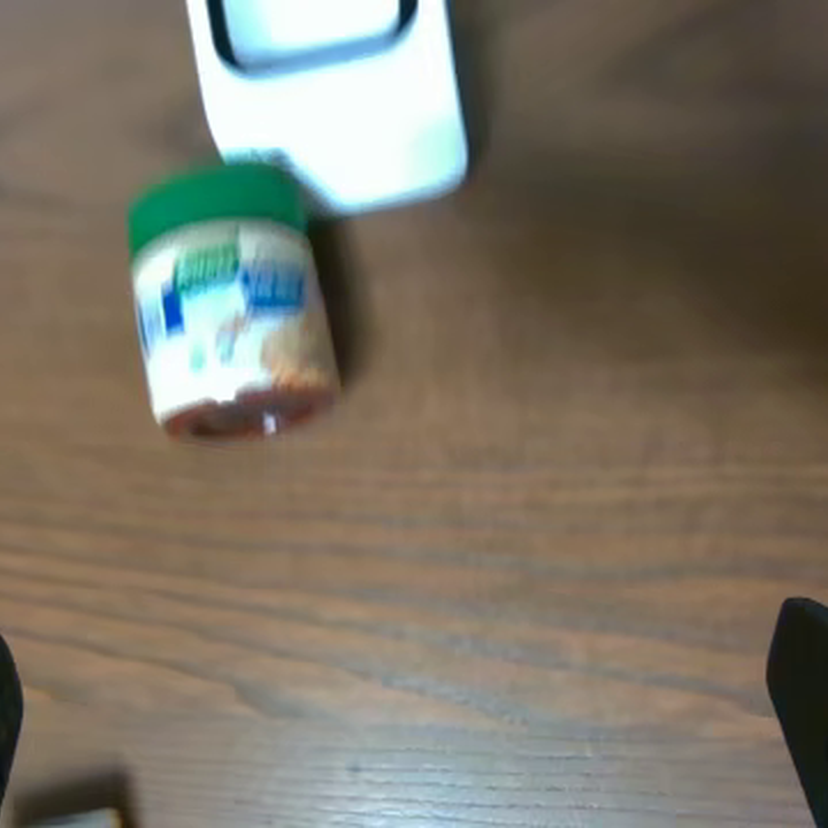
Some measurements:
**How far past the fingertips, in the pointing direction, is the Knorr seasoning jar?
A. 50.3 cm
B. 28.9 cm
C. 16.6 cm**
C

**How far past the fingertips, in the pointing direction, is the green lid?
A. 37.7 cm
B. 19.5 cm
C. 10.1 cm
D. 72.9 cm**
B

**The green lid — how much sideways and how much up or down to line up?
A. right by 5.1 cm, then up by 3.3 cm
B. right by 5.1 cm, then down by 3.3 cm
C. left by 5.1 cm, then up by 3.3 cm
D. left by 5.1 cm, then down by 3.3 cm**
C

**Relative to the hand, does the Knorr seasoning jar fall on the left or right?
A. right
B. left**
B

